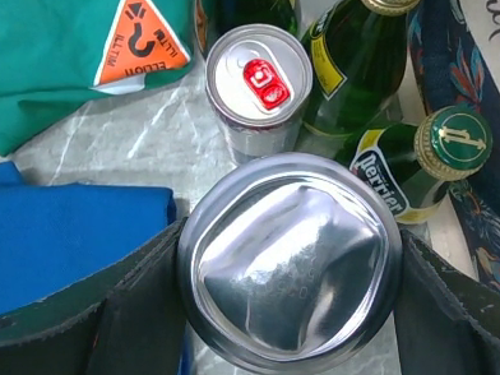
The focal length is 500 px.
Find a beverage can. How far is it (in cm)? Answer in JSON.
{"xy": [292, 274], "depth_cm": 11.8}
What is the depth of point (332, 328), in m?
0.118
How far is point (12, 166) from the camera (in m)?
0.327
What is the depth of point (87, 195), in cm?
30.7
